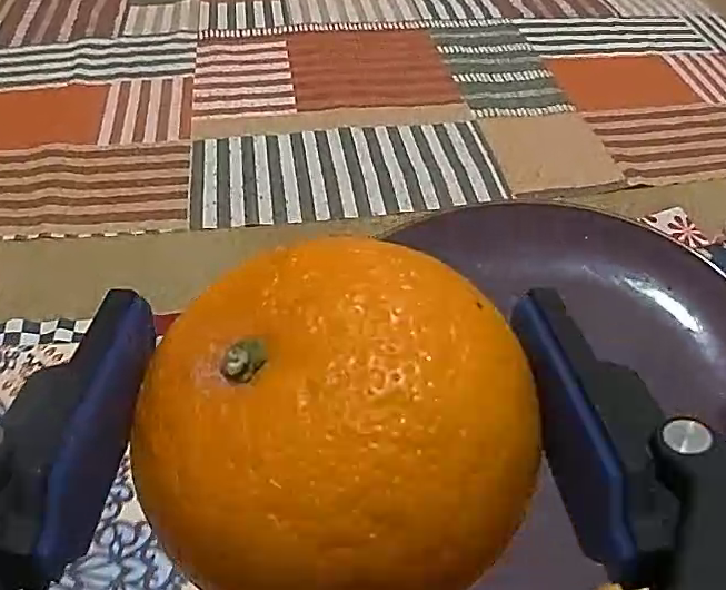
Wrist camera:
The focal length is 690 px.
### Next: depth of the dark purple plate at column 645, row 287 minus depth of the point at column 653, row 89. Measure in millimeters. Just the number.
-465

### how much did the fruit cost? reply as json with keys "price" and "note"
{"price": null, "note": "can't tell the price from a photo"}

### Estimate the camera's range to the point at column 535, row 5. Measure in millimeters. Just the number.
874

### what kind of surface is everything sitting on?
patterned patchwork fabric

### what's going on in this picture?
a gripper with dark jaws is holding an orange citrus fruit by a dark purple plate, with colorful patchwork cloth behind it.

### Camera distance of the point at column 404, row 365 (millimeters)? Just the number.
93

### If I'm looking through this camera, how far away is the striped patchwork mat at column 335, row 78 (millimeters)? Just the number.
727

